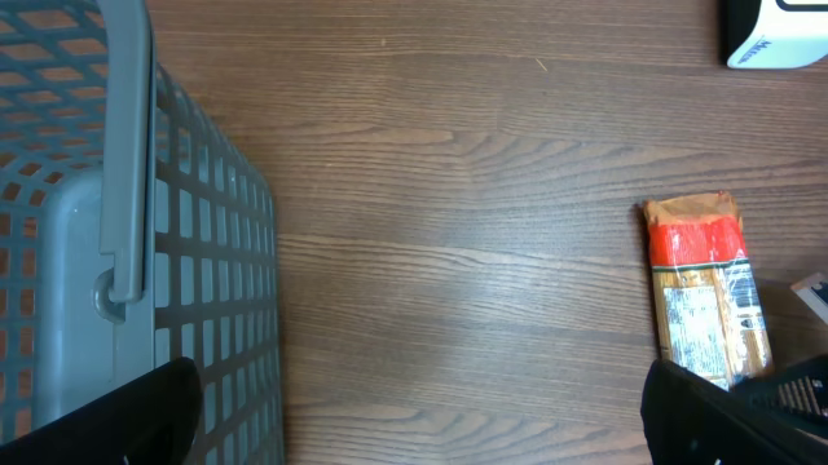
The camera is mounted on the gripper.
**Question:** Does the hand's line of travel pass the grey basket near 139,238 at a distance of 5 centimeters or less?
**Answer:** no

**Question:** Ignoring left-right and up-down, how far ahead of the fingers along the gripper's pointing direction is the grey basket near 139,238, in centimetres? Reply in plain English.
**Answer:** 7.6 centimeters from the fingertips.

